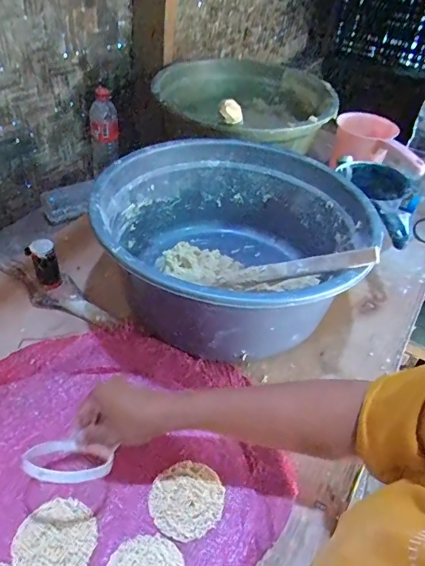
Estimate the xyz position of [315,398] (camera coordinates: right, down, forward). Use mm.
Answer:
(107, 120, 442)

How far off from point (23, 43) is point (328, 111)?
686mm

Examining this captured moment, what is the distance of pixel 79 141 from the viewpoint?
3.455 feet

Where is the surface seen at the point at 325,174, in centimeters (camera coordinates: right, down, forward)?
(19.5, -18.7, 73.4)

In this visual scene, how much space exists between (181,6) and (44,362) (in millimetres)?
1036

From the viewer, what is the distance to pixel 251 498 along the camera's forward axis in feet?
1.602

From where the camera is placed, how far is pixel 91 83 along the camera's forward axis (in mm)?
1016

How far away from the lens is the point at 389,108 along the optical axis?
2.556 metres

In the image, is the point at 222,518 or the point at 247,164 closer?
the point at 222,518

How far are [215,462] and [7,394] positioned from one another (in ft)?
0.932

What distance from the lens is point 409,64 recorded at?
6.142 ft

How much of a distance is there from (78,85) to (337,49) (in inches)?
64.59

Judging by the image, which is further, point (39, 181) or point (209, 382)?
point (39, 181)

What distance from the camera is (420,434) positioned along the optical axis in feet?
1.054

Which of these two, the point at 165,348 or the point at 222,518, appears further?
the point at 165,348

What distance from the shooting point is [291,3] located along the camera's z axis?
172.0cm

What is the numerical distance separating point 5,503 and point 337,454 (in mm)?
358

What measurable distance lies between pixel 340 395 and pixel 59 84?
0.889 metres

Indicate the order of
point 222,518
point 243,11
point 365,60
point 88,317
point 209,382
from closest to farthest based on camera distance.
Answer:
1. point 222,518
2. point 209,382
3. point 88,317
4. point 243,11
5. point 365,60

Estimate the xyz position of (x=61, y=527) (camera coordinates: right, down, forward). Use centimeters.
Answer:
(-15.7, 25.4, 44.3)

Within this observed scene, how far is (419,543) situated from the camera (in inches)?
9.76

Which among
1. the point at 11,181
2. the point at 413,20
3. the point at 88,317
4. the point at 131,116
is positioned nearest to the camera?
the point at 88,317

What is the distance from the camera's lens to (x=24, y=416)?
0.536 metres
